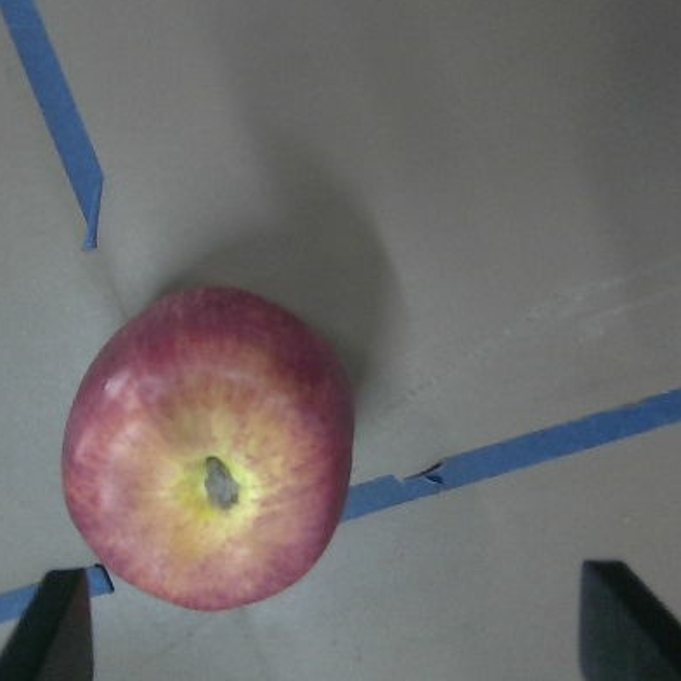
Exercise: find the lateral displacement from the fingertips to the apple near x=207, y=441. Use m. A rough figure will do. Should be 0.03 metres left.
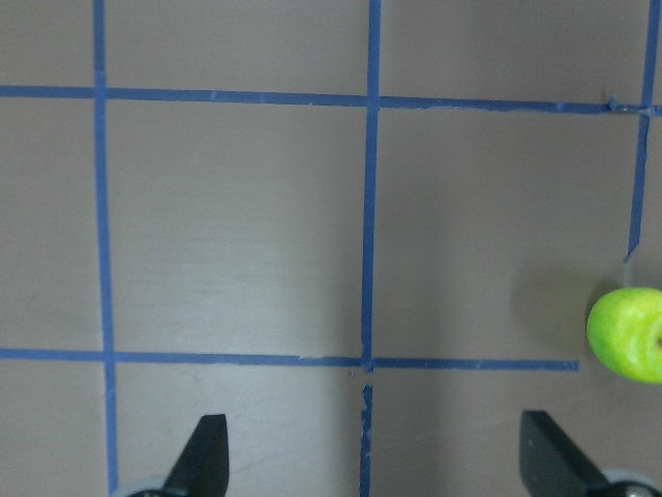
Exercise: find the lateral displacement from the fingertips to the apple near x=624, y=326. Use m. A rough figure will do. Should be 0.22 metres right.
